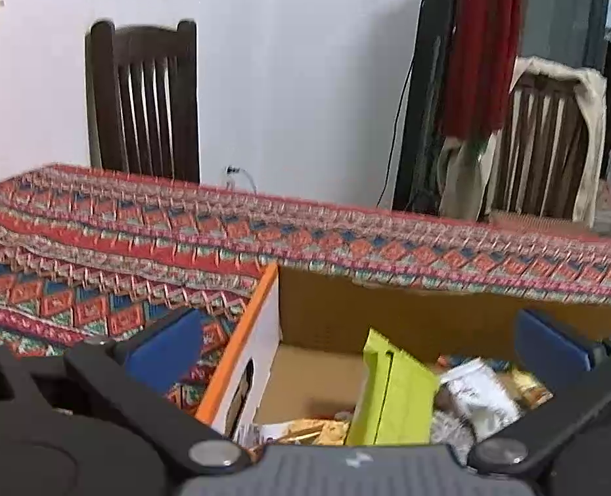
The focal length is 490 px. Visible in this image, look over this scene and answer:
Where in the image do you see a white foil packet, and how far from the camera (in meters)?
(476, 385), 0.301 meters

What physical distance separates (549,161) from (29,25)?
1.513 metres

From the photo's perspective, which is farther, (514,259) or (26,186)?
(26,186)

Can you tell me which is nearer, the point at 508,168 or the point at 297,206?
the point at 297,206

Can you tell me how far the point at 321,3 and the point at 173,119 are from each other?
922 millimetres

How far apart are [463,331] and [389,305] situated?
0.060 m

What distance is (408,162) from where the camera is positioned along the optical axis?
5.966 ft

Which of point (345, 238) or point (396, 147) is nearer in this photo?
point (345, 238)

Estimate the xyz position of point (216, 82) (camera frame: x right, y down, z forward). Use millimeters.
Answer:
(-268, -475, 1365)

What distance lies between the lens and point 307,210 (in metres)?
0.636

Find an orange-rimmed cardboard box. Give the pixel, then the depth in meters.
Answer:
[263,316], 0.315 meters

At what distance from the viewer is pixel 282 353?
1.205ft

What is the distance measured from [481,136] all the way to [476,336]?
1217 millimetres

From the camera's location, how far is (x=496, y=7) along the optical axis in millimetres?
1237

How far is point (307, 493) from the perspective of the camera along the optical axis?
2.22 inches

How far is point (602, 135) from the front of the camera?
1.400 metres

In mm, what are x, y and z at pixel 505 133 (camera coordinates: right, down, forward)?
(642, -364, 1459)

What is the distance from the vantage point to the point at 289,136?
1883 millimetres

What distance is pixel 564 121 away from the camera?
56.03 inches

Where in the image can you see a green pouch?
(391,392)
